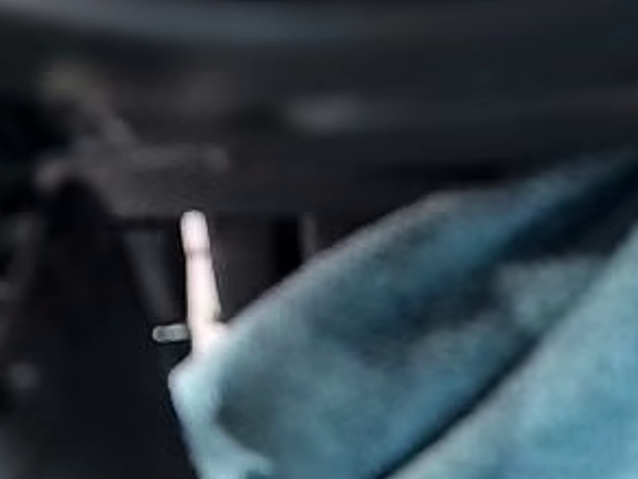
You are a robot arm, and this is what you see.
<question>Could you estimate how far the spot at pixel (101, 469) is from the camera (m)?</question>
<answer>around 0.06 m</answer>
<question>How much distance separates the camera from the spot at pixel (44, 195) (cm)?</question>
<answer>around 6 cm</answer>
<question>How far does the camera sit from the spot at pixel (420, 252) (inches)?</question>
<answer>around 3 in</answer>
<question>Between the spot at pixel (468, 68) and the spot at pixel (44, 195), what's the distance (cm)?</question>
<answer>around 4 cm</answer>
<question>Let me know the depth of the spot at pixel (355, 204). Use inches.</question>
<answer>around 3 in</answer>
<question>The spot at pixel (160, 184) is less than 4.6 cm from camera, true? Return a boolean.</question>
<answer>false</answer>
